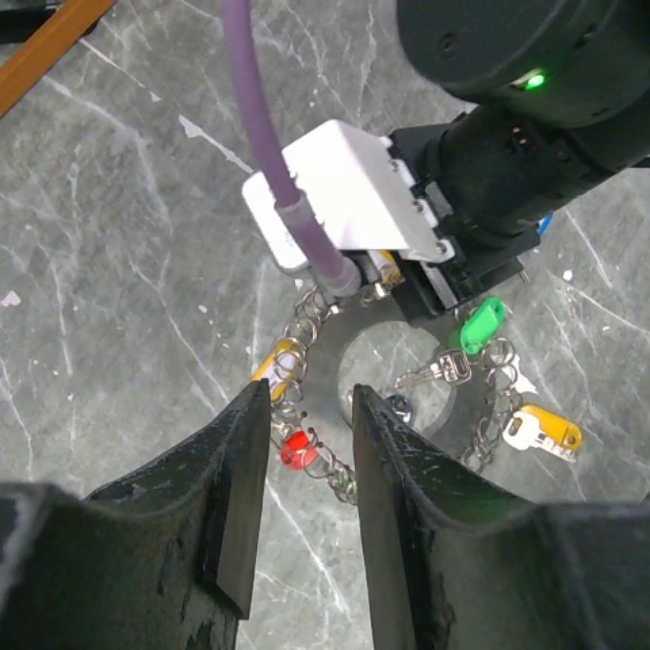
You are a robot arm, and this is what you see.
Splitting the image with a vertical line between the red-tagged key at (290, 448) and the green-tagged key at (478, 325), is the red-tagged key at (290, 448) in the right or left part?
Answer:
left
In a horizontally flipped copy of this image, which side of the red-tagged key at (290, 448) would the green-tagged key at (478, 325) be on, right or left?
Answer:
left
